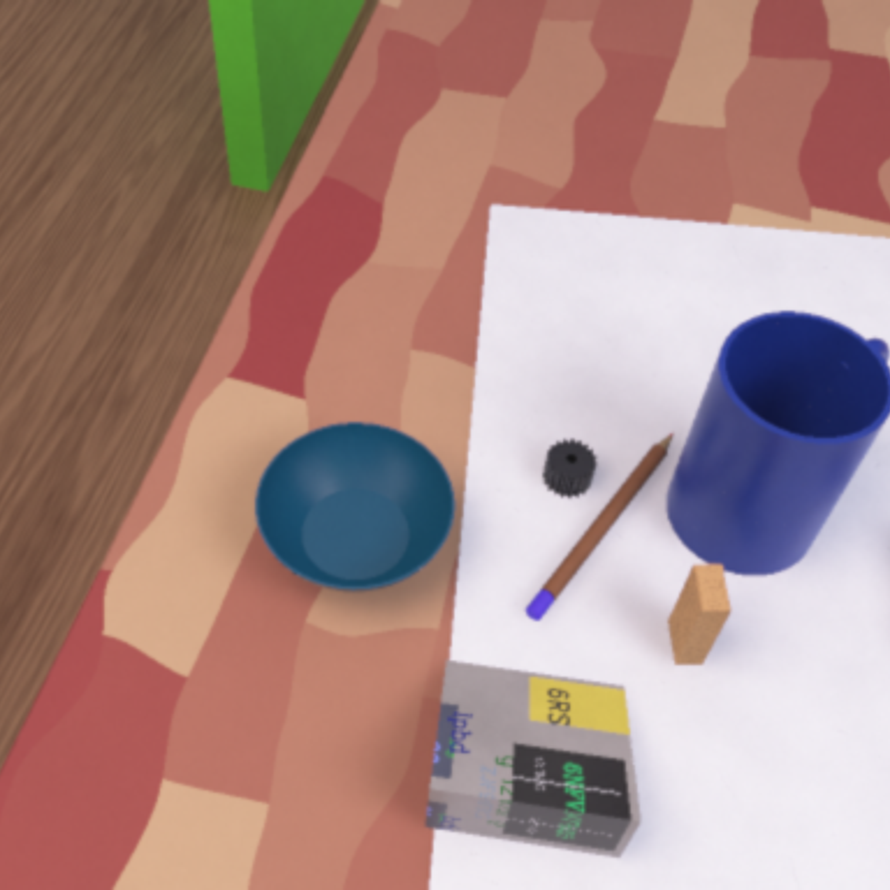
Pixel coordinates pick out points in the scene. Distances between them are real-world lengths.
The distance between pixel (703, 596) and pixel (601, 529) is 8 cm.
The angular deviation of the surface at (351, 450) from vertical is 35 degrees.
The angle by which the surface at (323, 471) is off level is 49 degrees.
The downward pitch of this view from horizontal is 53 degrees.
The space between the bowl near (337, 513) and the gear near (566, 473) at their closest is 6 cm.
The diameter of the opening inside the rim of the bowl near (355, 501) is 9 cm.
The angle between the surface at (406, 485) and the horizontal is 49 degrees.
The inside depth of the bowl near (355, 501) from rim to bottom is 3 cm.
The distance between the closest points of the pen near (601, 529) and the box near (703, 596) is 5 cm.
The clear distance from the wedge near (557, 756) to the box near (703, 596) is 3 cm.
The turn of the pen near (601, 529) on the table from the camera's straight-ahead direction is 31 degrees.
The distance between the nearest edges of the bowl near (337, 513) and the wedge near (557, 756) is 4 cm.
